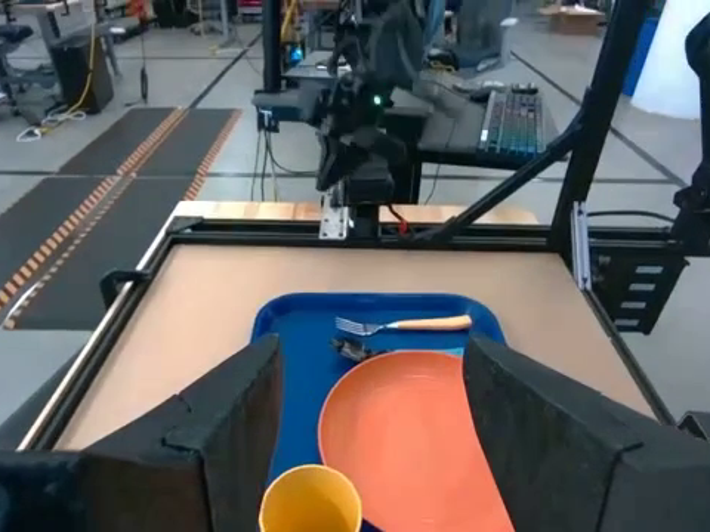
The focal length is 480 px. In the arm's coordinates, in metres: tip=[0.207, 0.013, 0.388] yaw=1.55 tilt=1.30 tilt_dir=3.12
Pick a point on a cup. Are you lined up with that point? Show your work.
Cup: at (312, 503)
Spot straight below the gripper: below the picture
Error right in the picture ~ -0.032 m
Error up in the picture ~ 0.168 m
Picture right, in the arm's axes = (cos(yaw), sin(yaw)) = (cos(1.55), sin(1.55)) = (0.021, 1.000)
Picture up, in the arm's axes = (-sin(yaw), cos(yaw)) = (-1.000, 0.021)
Move = error right * picture right + error up * picture up = -0.032 * (0.021, 1.000) + 0.168 * (-1.000, 0.021) = (-0.169, -0.028) m
Target = tip + move = (0.207, 0.013) + (-0.169, -0.028) = (0.038, -0.015) m
Distance to move = sqrt((-0.169)**2 + (-0.028)**2) = 0.171 m
Lined up (within 0.02 m)? 0.171 >= 0.02, so no
